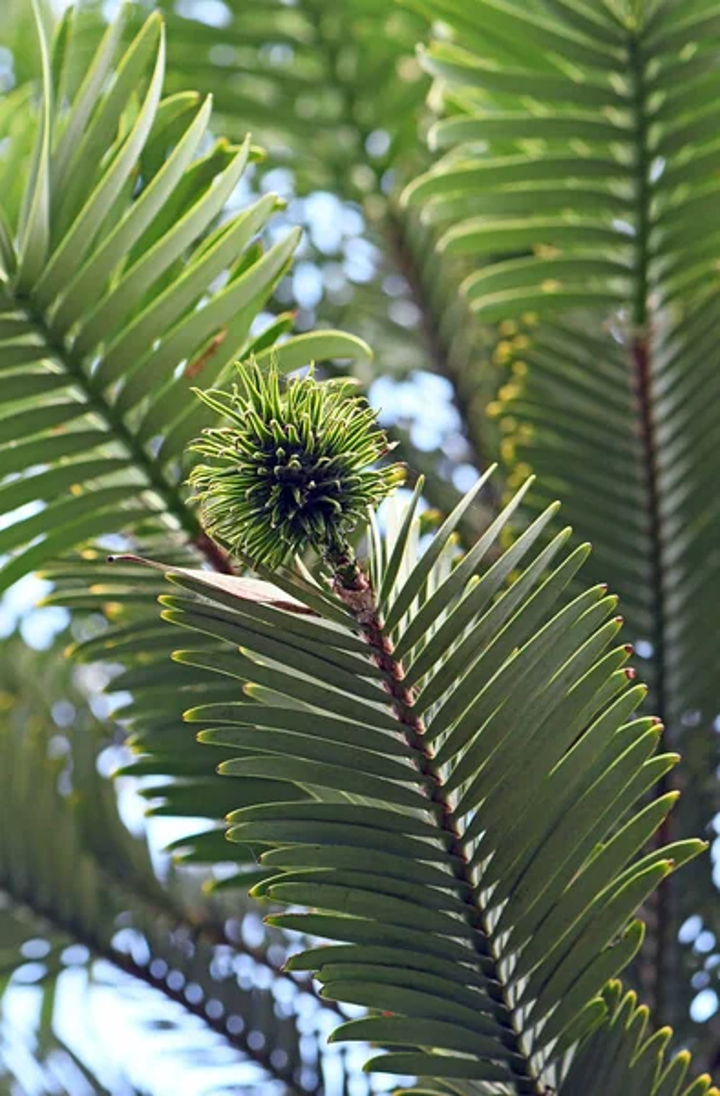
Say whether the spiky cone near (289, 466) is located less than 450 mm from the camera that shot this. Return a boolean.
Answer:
false
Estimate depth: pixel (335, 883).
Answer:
about 856 mm
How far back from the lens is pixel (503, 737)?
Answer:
about 859 mm
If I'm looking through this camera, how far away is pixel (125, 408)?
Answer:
about 1054 mm
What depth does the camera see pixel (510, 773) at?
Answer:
about 864 mm
